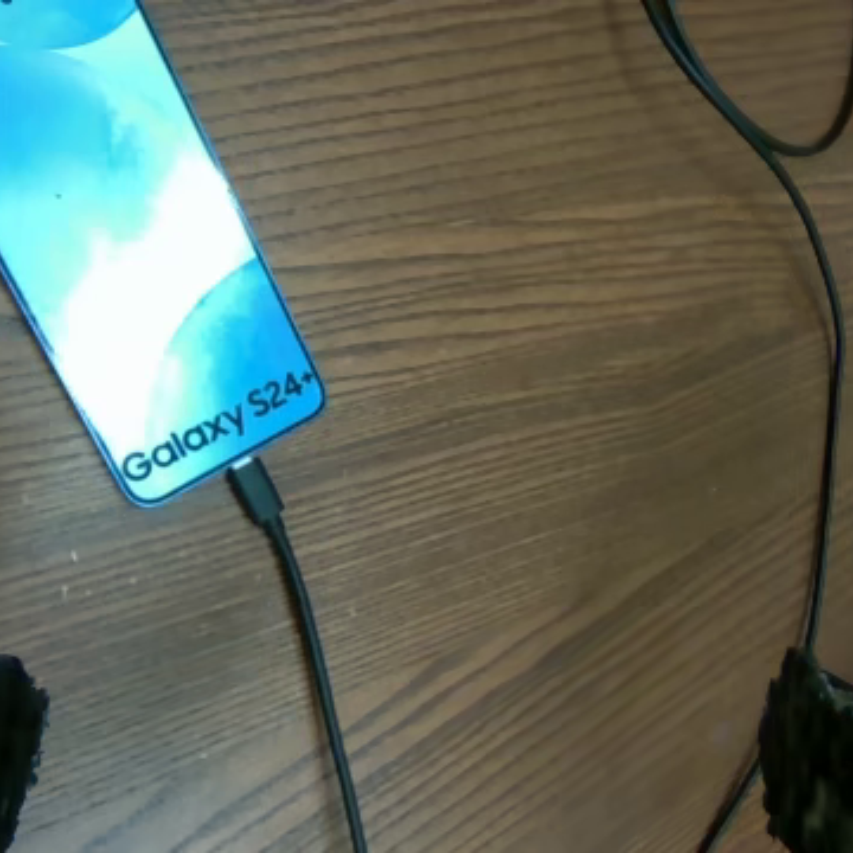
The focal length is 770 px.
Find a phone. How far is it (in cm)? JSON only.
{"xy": [39, 84], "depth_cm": 22.7}
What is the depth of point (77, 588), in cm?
23.9
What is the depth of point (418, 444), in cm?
29.8
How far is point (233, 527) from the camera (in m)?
0.26
